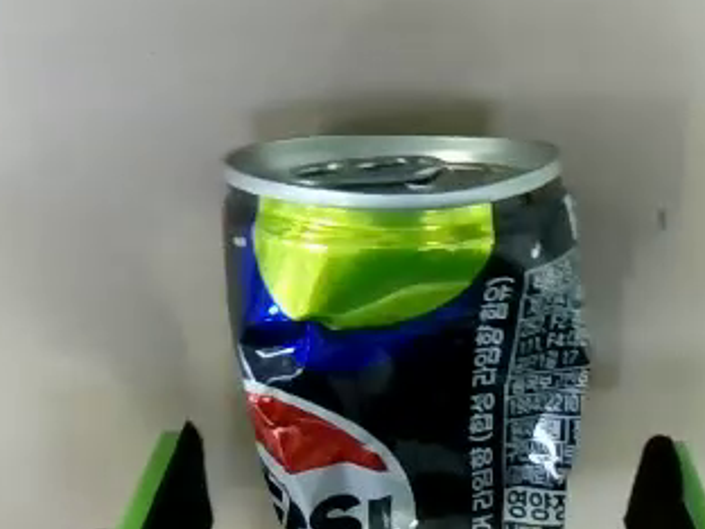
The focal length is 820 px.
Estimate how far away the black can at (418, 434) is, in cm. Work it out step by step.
Actual span ≈ 4.7 cm
Opposite edges: (255, 446), (580, 423)
Span in pixels = √((580 - 255)² + (446 - 423)²) = 326 px
Distance from the camera = focal length · actual span / span in pixels = 820 · 4.7 / 326 = 11.8 cm
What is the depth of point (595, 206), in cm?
15.0
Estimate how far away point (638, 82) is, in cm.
14.4
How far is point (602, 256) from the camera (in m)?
0.152
